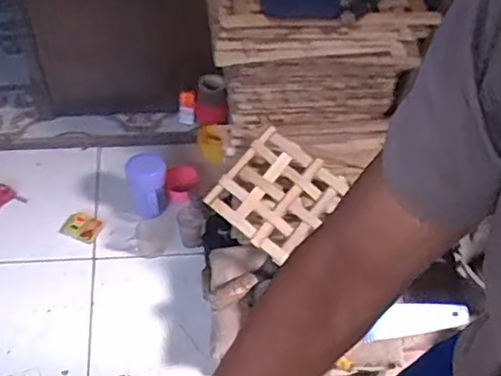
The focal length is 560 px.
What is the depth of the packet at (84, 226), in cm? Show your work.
Edge pixels: (66, 219), (99, 234)
Physical span ≈ 9.6 cm
Apparent span = √((99 − 66)² + (234 − 219)²) = 36 px
Distance = focal length × physical span ÷ apparent span = 560 × 9.6 ÷ 36 = 149.3 cm
